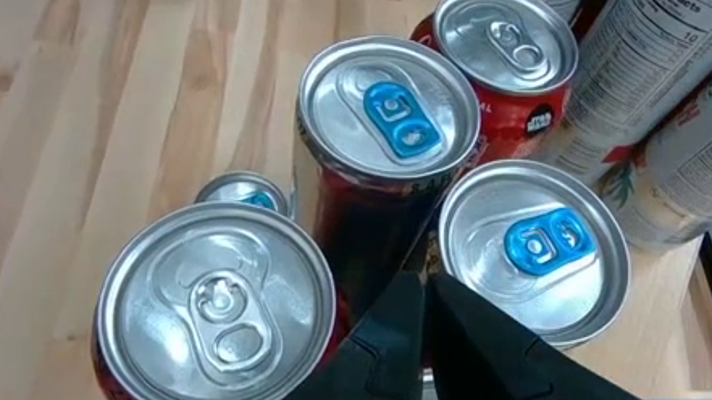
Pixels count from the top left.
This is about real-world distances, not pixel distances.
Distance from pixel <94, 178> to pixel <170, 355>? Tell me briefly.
Around 36.1cm.
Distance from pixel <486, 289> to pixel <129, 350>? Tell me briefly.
Around 8.3cm.
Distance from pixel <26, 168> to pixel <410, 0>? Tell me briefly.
Around 41.2cm.
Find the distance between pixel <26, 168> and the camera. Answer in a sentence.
I'd estimate 43.1cm.
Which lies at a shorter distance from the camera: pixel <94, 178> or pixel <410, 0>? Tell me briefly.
Pixel <94, 178>.
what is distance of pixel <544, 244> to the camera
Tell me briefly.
Close to 13.2cm.
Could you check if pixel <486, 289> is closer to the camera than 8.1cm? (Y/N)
N.
